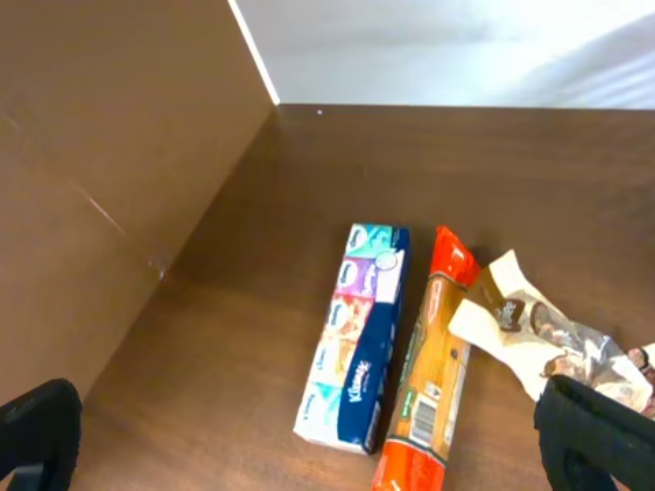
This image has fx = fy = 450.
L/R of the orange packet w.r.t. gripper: Right.
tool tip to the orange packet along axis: 10.9 inches.
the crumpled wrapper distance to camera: 17.2 inches.
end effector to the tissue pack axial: 12.8 inches.
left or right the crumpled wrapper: Right.
